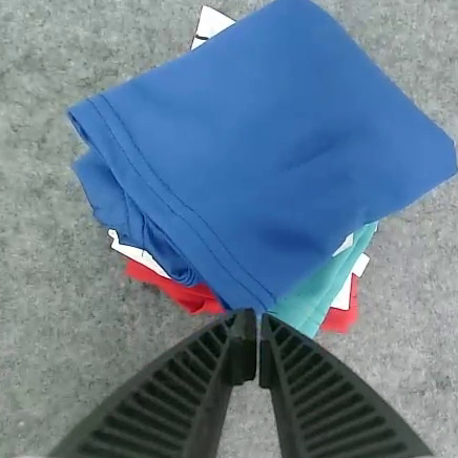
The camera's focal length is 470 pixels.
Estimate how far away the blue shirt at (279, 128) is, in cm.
26.3
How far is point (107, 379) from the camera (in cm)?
28.6
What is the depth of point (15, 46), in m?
0.285
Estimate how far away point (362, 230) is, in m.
0.274
